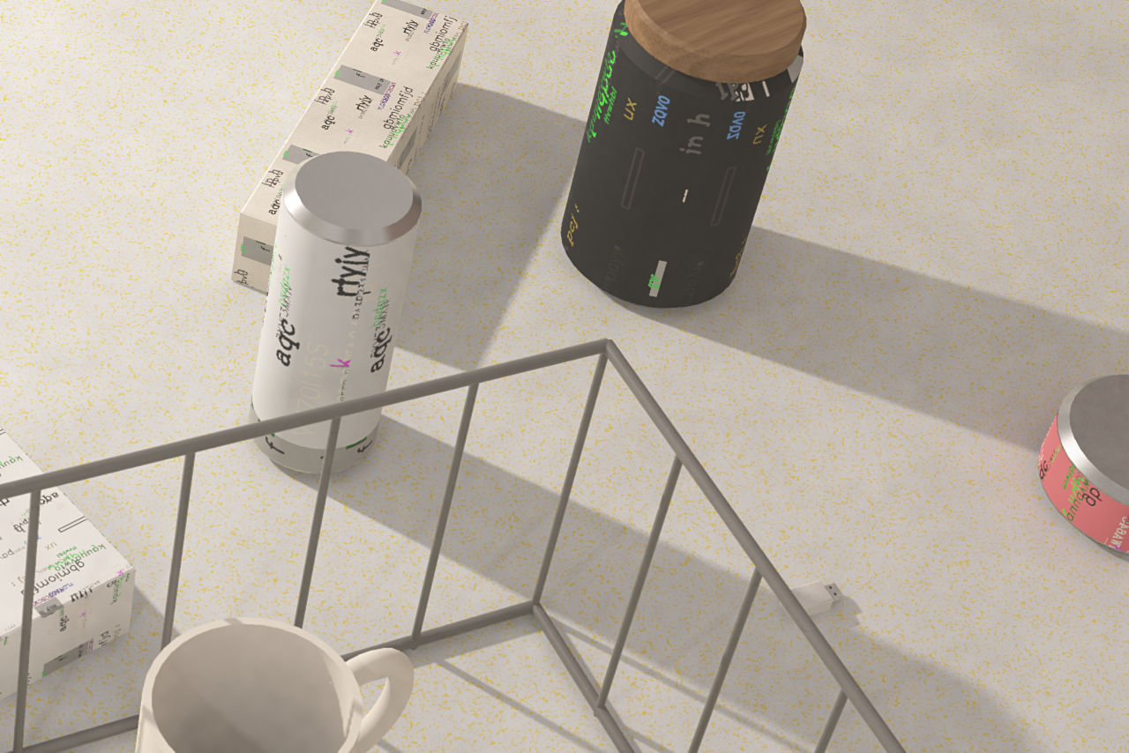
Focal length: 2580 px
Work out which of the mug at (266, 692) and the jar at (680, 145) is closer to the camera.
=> mug
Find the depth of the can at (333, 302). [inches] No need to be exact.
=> 39
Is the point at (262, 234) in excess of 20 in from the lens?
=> Yes.
